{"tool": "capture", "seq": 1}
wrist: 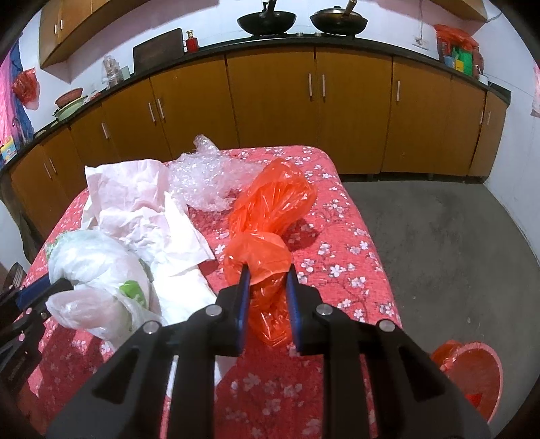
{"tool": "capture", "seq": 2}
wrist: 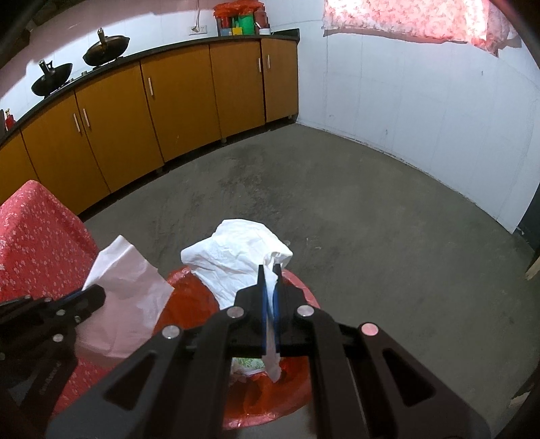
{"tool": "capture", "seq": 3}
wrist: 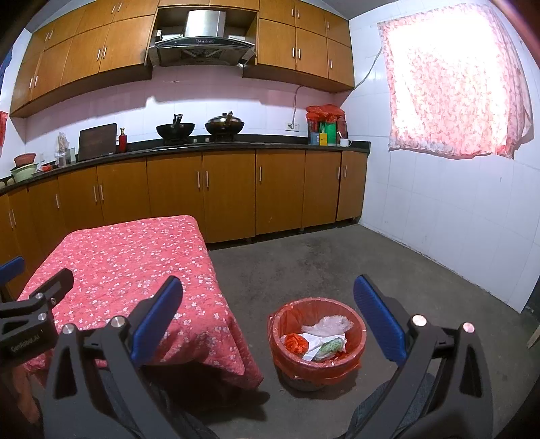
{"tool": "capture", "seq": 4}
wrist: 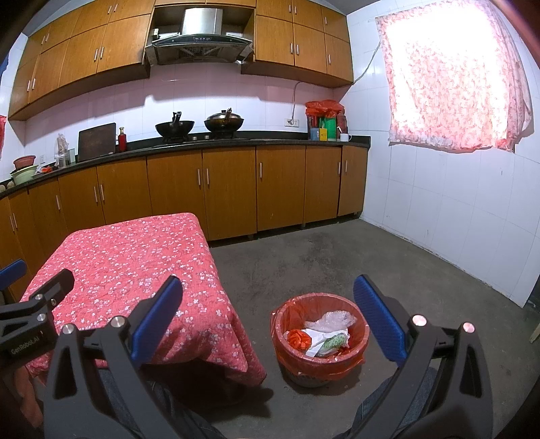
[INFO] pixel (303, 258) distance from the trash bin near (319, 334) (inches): 33
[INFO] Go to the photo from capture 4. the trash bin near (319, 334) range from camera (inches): 22
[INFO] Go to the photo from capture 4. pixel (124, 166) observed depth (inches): 42
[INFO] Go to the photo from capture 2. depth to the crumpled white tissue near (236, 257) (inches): 5
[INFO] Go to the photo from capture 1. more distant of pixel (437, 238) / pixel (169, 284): pixel (437, 238)
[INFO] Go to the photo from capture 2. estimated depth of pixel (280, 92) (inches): 54
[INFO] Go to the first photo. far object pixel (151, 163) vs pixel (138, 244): pixel (151, 163)
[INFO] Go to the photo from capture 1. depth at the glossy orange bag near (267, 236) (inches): 5
